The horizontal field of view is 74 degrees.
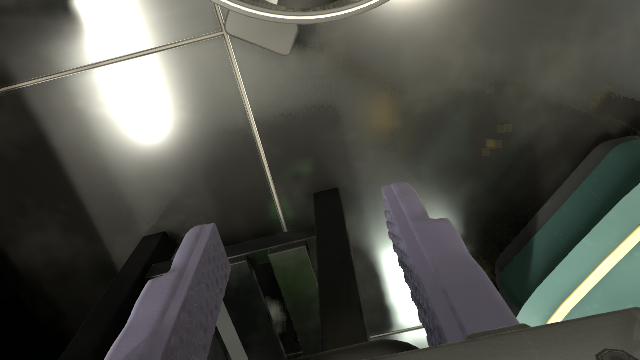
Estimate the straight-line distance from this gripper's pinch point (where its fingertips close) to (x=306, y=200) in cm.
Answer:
55.9

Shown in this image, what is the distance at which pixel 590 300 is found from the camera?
485mm

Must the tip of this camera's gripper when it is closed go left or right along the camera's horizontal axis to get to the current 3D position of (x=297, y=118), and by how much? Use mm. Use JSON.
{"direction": "left", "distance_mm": 29}

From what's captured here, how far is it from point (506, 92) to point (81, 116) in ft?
2.127

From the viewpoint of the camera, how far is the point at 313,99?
2.117 feet

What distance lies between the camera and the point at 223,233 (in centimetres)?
72.7

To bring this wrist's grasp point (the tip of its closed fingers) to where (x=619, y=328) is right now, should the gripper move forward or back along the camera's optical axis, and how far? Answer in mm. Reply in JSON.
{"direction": "back", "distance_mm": 94}

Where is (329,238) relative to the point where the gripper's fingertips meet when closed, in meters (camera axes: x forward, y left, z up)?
(0.404, -0.018, -0.059)

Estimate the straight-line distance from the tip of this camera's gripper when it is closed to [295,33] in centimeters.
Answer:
46.6

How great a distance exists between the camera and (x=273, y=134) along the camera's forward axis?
66.4cm

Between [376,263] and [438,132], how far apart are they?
0.845ft

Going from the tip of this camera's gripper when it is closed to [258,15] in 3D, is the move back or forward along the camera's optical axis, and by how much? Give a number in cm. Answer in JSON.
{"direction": "forward", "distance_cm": 12.3}

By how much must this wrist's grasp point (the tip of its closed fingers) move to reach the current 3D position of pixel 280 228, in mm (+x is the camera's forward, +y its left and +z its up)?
(575, 62, -66)

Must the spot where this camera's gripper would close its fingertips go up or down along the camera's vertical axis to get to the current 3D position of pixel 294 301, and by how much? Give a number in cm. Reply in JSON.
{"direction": "down", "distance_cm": 15.9}

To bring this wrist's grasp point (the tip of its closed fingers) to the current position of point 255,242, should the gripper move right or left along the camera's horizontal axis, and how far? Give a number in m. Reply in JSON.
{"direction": "left", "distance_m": 0.088}

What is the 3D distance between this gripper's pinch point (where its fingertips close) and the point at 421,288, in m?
0.062

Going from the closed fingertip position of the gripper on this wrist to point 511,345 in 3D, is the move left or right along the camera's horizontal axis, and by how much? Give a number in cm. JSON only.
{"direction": "right", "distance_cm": 3.3}

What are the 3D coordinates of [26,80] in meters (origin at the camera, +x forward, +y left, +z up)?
(0.618, 0.428, 0.145)

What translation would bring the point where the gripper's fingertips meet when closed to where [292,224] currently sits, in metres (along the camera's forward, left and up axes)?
(0.575, 0.041, -0.059)

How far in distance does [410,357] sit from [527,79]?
68.1 cm
